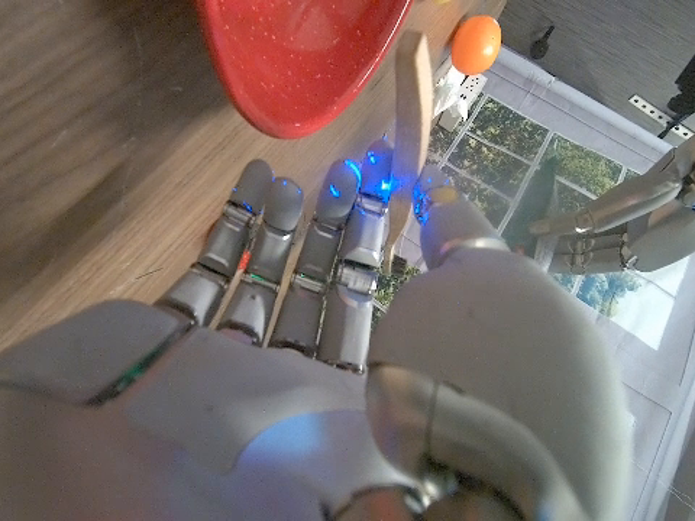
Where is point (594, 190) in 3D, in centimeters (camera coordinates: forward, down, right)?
(82.5, -16.0, 61.4)

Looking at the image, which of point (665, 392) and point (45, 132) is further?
point (665, 392)

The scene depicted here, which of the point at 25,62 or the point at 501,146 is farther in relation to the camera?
the point at 501,146

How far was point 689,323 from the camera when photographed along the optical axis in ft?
2.36

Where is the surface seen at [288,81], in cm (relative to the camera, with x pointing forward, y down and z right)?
(18.0, -9.0, -3.2)

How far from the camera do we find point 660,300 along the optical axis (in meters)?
0.73

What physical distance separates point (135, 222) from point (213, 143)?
6.3cm

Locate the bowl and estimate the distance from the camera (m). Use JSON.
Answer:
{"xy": [293, 58], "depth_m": 0.186}

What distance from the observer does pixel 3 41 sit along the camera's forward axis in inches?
3.93

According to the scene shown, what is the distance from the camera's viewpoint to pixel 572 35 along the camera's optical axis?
1.67 m

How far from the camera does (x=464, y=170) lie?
0.83 m

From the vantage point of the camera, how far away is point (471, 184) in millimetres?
814

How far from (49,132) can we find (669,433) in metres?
0.98

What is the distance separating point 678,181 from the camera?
0.25 m

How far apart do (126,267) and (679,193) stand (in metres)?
0.40

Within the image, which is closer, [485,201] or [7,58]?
[7,58]

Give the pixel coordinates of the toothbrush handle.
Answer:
(411,129)

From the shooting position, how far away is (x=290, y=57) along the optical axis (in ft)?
0.61

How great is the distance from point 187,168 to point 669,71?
7.352 feet
